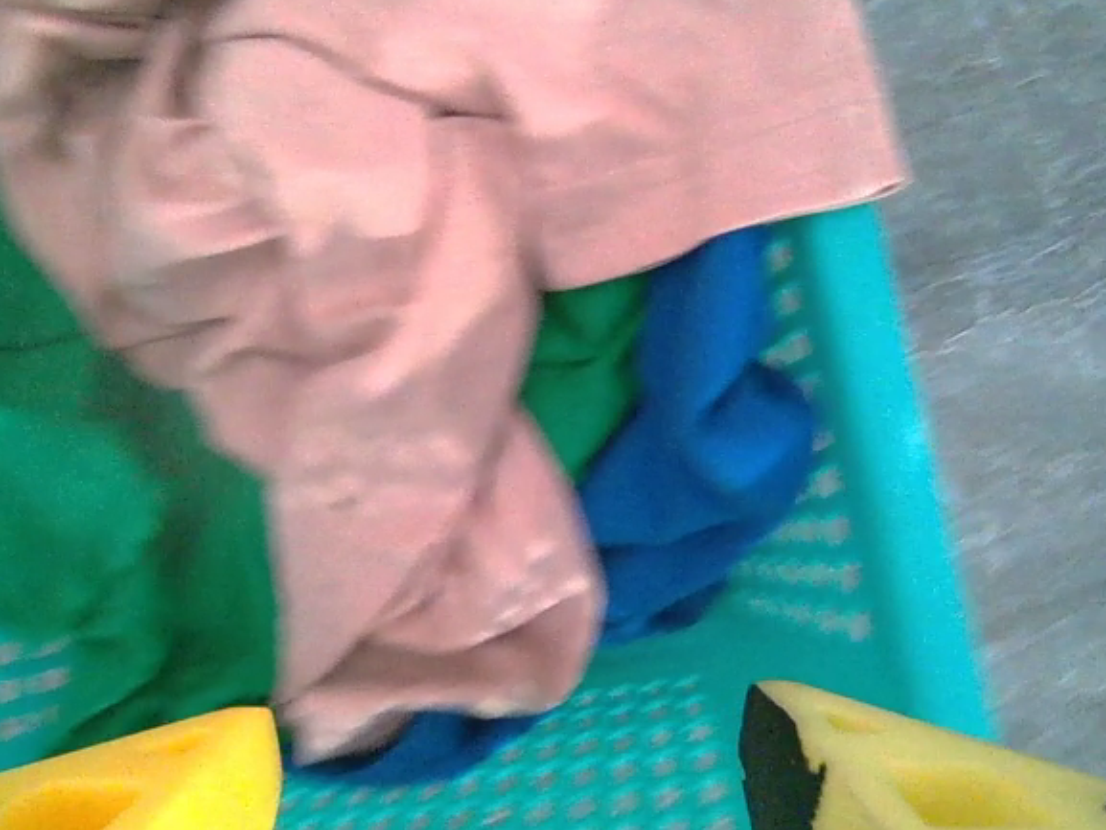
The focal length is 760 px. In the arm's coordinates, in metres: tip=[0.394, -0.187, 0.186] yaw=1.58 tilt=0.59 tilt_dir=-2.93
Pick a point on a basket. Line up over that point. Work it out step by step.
Basket: pixel (871, 482)
Where the gripper would land: (568, 621)
Gap right in the image ~ 0.066 m
Gap up in the image ~ 0.033 m
Image right, in the arm's axes = (cos(yaw), sin(yaw)) = (cos(1.58), sin(1.58)) = (-0.009, 1.000)
Image up, in the arm's axes = (-sin(yaw), cos(yaw)) = (-1.000, -0.009)
Move = gap right * image right + gap up * image up = 0.066 * (-0.009, 1.000) + 0.033 * (-1.000, -0.009) = (-0.034, 0.066) m
Target = tip + move = (0.394, -0.187) + (-0.034, 0.066) = (0.360, -0.121) m
Length of the move = sqrt((-0.034)**2 + 0.066**2) = 0.074 m
Lined up before moving (within 0.02 m)? 0.074 >= 0.02, so no
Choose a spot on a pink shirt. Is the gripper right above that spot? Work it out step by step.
Pink shirt: pixel (409, 365)
Where the gripper would land: (568, 621)
Gap right in the image ~ -0.034 m
Gap up in the image ~ 0.064 m
Image right, in the arm's axes = (cos(yaw), sin(yaw)) = (cos(1.58), sin(1.58)) = (-0.009, 1.000)
Image up, in the arm's axes = (-sin(yaw), cos(yaw)) = (-1.000, -0.009)
Move = gap right * image right + gap up * image up = -0.034 * (-0.009, 1.000) + 0.064 * (-1.000, -0.009) = (-0.064, -0.035) m
Target = tip + move = (0.394, -0.187) + (-0.064, -0.035) = (0.330, -0.222) m
Length of the move = sqrt((-0.064)**2 + (-0.035)**2) = 0.073 m
Lined up (within 0.02 m)? 0.073 >= 0.02, so no
